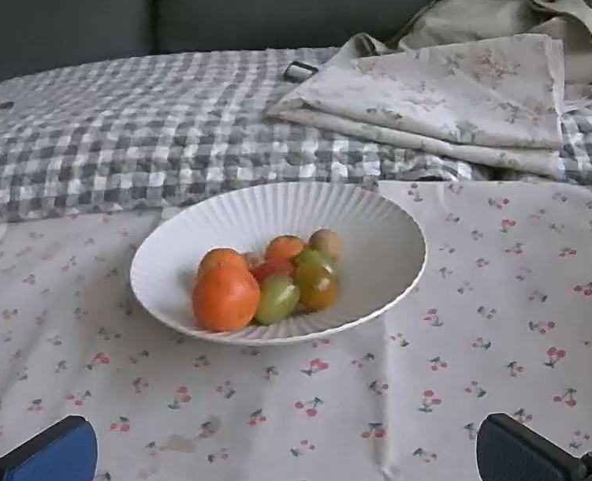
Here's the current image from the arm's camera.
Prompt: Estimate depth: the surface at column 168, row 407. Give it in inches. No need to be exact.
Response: The depth of the surface at column 168, row 407 is 14 inches.

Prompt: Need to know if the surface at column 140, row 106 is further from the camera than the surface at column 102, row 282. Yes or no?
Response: yes

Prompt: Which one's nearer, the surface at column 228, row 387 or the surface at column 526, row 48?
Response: In the depth comparison of the surface at column 228, row 387 and the surface at column 526, row 48, the closer one is the surface at column 228, row 387.

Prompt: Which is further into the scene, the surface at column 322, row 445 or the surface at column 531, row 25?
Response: In terms of distance to the camera, between the surface at column 322, row 445 and the surface at column 531, row 25 the larger belongs to the surface at column 531, row 25.

